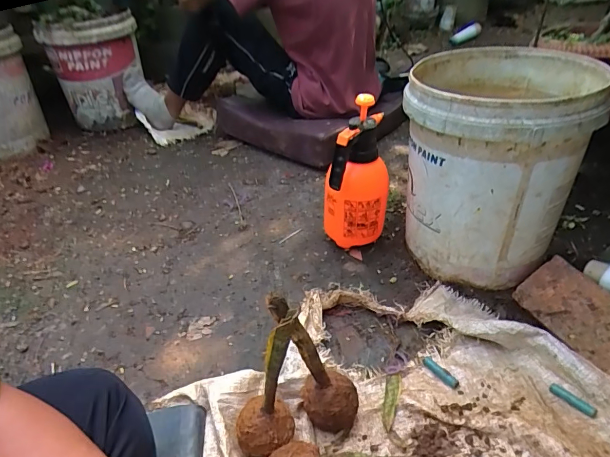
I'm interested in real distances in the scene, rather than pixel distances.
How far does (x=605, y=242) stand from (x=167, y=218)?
97.1cm

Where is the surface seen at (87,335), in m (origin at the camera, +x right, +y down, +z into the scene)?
(-0.378, 0.186, 0.715)

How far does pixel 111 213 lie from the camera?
3.437ft

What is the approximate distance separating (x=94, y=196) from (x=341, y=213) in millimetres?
709

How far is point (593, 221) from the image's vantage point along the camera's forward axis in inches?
36.10

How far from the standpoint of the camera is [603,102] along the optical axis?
582 mm

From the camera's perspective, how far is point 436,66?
0.786 meters

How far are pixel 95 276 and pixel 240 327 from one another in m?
0.351

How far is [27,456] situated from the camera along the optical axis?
0.979 ft

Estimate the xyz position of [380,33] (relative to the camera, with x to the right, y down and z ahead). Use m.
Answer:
(0.404, -1.046, 2.210)

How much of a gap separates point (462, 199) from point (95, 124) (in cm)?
123.7

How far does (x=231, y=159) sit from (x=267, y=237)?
15.82 inches

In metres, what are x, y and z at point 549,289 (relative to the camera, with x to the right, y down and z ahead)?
(0.411, 0.102, 0.699)

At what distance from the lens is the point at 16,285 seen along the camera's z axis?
0.845 metres

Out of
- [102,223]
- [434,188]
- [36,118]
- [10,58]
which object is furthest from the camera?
[36,118]

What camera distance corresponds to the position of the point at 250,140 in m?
1.295

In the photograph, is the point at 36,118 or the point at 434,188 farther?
the point at 36,118

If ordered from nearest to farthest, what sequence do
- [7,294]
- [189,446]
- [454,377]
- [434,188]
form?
[189,446]
[454,377]
[434,188]
[7,294]

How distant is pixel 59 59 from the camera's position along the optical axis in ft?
4.128

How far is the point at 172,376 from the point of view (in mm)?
649

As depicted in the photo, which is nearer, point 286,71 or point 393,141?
point 286,71

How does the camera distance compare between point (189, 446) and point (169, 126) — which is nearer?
point (189, 446)

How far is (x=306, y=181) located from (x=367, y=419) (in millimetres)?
673
